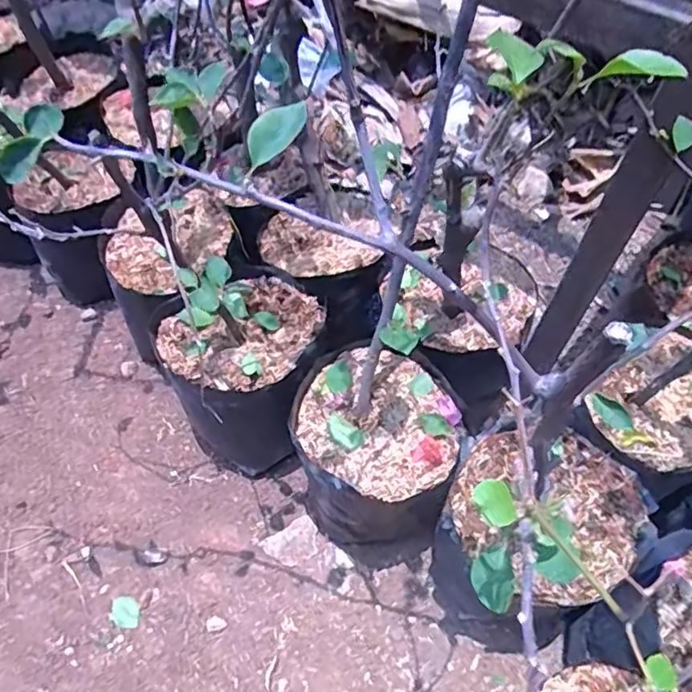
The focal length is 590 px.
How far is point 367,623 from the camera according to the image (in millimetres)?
590

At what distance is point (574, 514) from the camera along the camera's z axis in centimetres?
47.9

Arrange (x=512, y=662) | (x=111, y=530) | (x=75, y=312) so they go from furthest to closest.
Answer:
(x=75, y=312), (x=111, y=530), (x=512, y=662)

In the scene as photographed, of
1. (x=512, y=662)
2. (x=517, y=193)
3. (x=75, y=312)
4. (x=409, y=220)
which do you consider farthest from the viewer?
(x=517, y=193)

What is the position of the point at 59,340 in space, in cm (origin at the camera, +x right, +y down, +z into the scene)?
(-37.7, -0.7, 77.0)

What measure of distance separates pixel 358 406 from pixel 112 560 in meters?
0.312

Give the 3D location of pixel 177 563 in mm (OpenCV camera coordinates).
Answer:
(-176, 228, 616)

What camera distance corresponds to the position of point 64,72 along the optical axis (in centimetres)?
83.9

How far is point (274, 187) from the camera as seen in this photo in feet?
2.403

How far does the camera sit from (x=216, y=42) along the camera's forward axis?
51.7 cm

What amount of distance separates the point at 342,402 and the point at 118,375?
340mm

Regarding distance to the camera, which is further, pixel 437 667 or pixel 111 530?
pixel 111 530

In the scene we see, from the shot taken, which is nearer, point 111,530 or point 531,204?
point 111,530

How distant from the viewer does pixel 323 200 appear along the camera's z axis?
63.0cm

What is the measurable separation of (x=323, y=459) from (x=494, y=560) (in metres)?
0.338

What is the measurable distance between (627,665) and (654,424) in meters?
0.203

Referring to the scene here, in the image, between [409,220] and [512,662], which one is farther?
[512,662]

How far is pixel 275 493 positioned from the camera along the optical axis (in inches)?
26.17

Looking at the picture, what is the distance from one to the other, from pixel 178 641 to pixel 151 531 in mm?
118

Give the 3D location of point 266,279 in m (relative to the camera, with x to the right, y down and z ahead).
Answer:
(-0.083, -0.070, 0.617)

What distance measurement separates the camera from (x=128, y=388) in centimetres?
72.8

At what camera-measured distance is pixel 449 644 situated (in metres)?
0.578

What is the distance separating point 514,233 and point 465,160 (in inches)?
19.43
